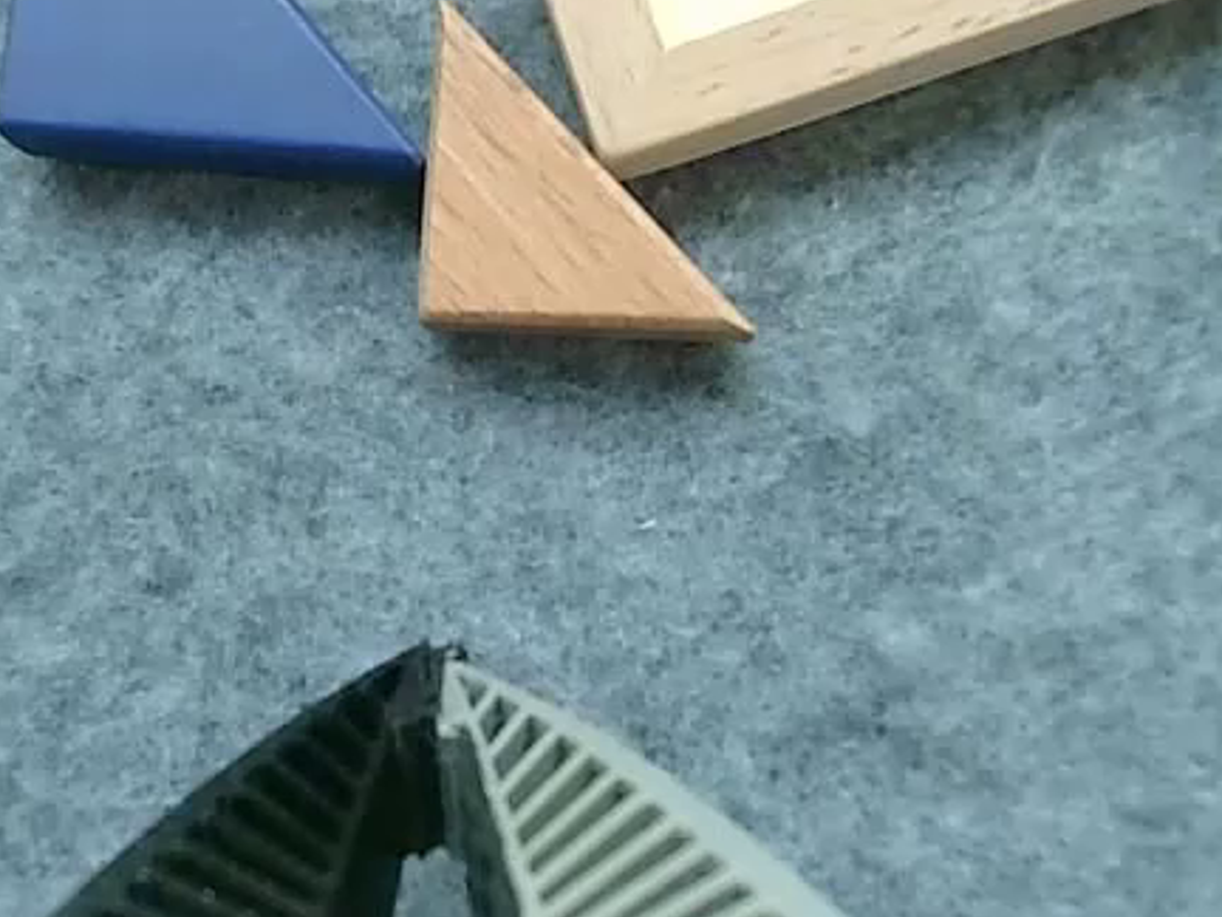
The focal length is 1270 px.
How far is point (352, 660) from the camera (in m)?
0.14
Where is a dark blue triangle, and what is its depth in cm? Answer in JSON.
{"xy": [156, 26], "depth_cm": 13.7}
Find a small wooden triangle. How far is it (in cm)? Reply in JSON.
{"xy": [538, 230], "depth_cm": 13.0}
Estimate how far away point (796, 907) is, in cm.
9.0
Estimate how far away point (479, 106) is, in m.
0.13
